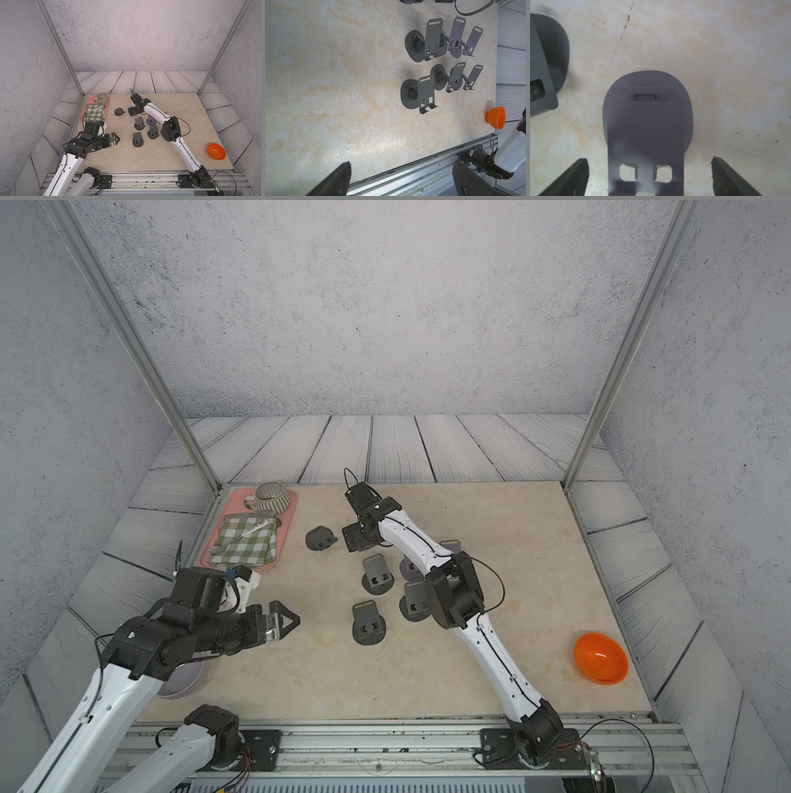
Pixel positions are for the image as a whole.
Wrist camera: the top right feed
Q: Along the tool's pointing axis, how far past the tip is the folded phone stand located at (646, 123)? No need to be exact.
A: It's 2 cm.
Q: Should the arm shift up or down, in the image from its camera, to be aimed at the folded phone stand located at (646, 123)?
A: Move the hand up.
